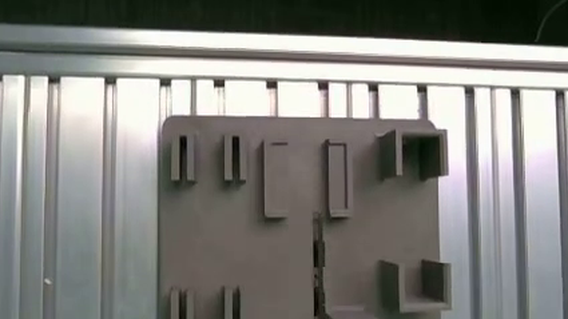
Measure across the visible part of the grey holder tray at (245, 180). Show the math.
Actual size ≈ 20.2 cm
Edges: (161, 274), (449, 276)
Size in pixels = sqrt((449 - 161)^2 + (276 - 274)^2) = 288 px
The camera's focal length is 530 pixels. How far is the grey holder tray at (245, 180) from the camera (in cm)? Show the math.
Depth = focal length * actual size / size in pixels = 530 * 20.2 / 288 = 37.2 cm
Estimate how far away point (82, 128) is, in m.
0.382
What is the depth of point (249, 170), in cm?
38.8
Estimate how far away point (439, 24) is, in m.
1.299
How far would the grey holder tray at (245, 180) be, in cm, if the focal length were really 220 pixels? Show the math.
Depth = focal length * actual size / size in pixels = 220 * 20.2 / 288 = 15.4 cm
